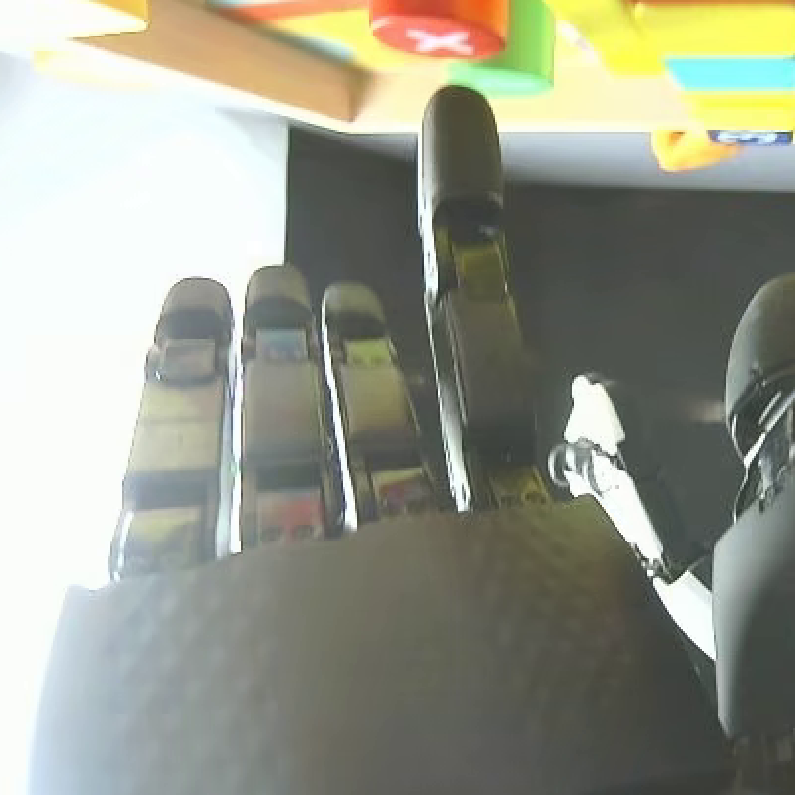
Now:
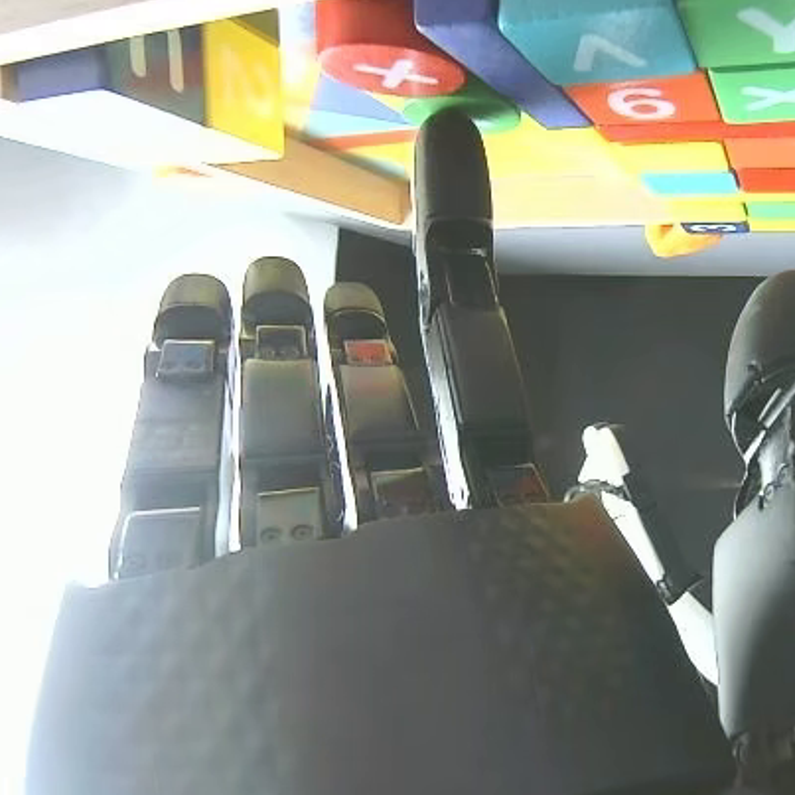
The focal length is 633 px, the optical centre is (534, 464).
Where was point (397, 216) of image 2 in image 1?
[349, 116]
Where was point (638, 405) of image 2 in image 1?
[632, 333]
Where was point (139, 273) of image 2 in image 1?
[49, 185]
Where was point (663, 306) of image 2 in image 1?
[663, 223]
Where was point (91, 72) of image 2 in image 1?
out of view
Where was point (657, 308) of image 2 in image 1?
[657, 225]
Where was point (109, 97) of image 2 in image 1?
out of view
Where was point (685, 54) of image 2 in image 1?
out of view
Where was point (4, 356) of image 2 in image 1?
out of view
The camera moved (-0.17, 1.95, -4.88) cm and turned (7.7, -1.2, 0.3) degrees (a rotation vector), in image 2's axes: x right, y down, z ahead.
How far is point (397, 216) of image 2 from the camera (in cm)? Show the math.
Match in image 1: (349, 116)
Lens distortion: too large to triangulate
Depth: about 33.5 cm
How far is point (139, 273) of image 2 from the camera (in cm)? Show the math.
Match in image 1: (49, 185)
Lens distortion: too large to triangulate
Depth: about 40.8 cm
